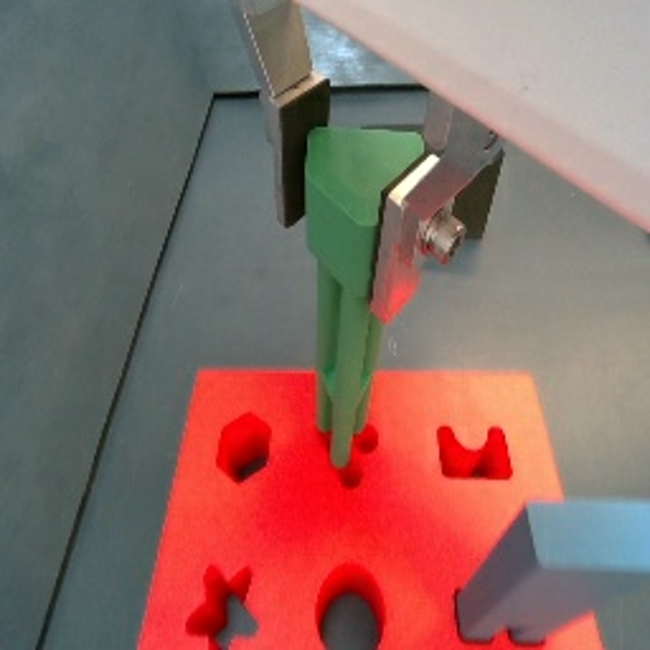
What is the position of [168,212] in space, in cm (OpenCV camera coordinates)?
(-16.1, -9.4, 42.9)

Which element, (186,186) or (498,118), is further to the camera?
(186,186)

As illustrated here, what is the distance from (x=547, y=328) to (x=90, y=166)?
1.418 feet

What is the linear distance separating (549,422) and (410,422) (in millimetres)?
128

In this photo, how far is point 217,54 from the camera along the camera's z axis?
550 mm

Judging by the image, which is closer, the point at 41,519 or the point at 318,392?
the point at 318,392

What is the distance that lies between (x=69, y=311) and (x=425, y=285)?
0.308m

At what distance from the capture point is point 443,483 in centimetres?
23.3

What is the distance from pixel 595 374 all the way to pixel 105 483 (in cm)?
39.0

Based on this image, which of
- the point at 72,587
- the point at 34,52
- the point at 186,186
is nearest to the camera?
the point at 72,587

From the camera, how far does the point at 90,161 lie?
376mm

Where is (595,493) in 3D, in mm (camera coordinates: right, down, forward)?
(193, 86, 273)

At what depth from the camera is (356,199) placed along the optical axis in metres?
0.121

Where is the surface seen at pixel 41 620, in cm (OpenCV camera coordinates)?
(-17.4, 13.9, 24.9)

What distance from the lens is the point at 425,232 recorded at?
109 mm

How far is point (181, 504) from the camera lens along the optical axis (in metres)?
0.235

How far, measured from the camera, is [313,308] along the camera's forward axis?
36.9cm

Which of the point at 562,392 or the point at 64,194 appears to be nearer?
the point at 562,392

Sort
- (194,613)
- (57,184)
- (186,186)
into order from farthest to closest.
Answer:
1. (186,186)
2. (57,184)
3. (194,613)

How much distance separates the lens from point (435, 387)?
0.866 ft

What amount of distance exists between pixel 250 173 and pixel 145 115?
0.408 feet

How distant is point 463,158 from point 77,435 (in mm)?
305

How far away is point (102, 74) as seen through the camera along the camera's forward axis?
0.418 metres
